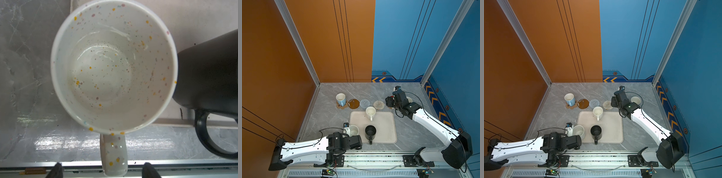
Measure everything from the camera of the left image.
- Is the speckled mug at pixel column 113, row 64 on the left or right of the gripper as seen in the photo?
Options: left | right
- right
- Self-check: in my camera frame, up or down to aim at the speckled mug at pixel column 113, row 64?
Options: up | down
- up
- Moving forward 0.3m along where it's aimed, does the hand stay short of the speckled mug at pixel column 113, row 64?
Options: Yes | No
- No
